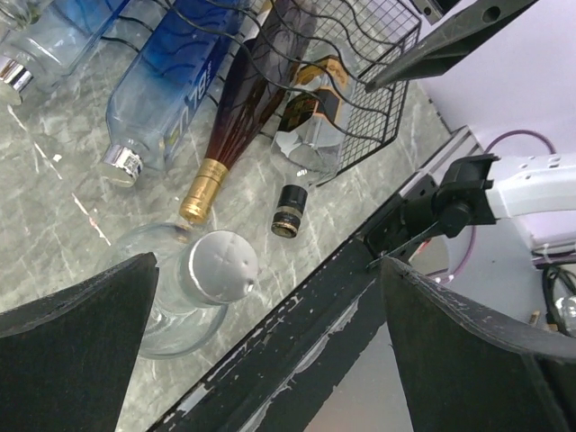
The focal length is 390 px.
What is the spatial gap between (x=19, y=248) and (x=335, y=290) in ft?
1.12

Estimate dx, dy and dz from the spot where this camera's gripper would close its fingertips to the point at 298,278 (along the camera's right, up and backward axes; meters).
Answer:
(0.020, -0.057, -0.322)

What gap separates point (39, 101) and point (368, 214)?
1.374ft

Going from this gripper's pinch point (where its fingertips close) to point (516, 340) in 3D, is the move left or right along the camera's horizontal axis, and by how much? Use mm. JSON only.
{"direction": "right", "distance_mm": 50}

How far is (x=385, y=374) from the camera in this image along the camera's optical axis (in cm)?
49.8

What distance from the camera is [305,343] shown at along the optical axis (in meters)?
0.45

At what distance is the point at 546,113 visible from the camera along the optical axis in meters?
0.66

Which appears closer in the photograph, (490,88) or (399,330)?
(399,330)

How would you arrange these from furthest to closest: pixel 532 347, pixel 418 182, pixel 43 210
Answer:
pixel 418 182, pixel 43 210, pixel 532 347

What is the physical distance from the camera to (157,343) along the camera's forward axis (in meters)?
0.23

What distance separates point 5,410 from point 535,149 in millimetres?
819

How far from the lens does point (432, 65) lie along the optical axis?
261 millimetres

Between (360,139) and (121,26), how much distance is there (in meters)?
0.30

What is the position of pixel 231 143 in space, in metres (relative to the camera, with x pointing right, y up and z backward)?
(-0.060, 0.077, -0.412)

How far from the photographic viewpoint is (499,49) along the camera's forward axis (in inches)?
25.72

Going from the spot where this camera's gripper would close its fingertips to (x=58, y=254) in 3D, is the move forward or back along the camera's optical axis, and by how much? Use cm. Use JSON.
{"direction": "forward", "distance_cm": 19.6}

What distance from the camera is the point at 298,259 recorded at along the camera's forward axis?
0.48m

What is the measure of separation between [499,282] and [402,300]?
25.90 inches

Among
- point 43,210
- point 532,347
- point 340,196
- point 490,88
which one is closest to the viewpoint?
point 532,347

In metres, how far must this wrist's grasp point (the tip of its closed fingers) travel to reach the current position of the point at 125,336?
0.06

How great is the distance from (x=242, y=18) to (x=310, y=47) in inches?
4.01

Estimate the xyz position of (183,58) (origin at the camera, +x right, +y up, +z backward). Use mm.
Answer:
(-102, 153, -376)

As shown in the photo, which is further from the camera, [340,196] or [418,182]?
[418,182]

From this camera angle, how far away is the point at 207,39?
397 millimetres

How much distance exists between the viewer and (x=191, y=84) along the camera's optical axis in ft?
1.21

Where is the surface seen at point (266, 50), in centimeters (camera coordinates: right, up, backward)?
(-2.4, 18.9, -44.4)

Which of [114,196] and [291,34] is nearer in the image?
[114,196]
